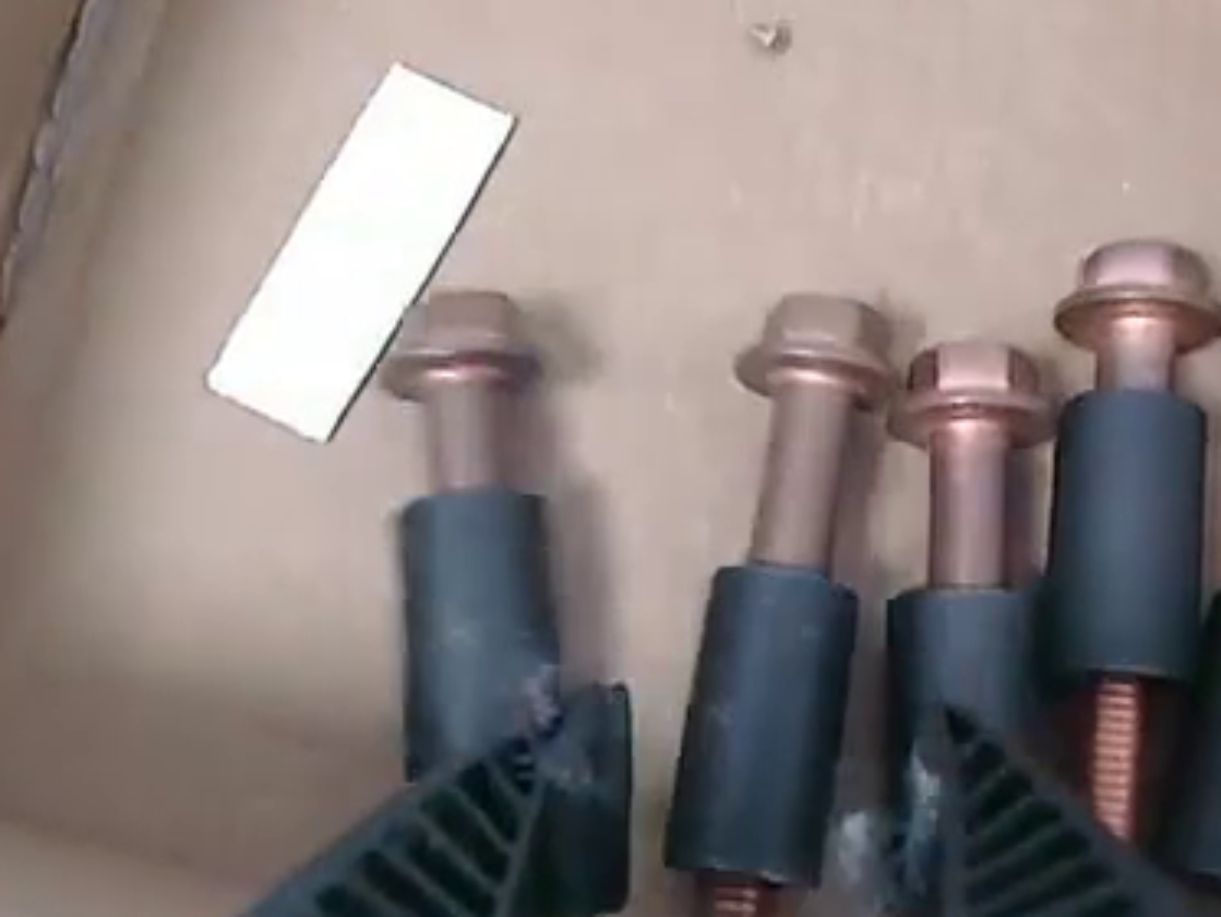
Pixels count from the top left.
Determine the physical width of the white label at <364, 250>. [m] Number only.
0.02
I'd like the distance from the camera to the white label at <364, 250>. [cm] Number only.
19
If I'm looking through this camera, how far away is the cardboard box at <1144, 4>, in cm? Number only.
21
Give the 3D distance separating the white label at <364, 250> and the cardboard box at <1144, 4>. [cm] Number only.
11
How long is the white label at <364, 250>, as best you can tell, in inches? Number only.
2
